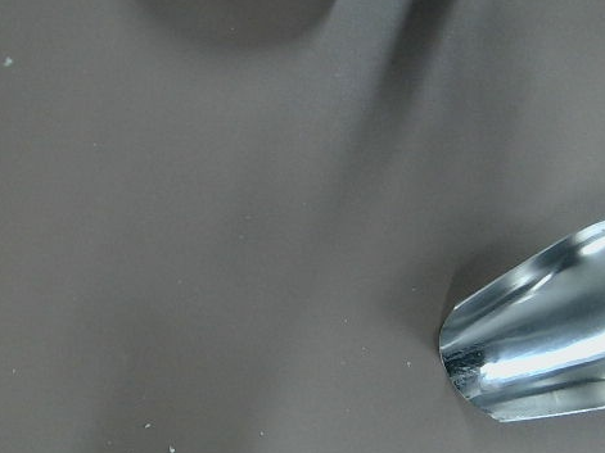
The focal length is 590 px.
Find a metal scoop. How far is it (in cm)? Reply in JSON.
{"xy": [597, 325], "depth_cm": 32.1}
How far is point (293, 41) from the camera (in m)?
0.357
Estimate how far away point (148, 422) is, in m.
0.336
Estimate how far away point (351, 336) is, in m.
0.342
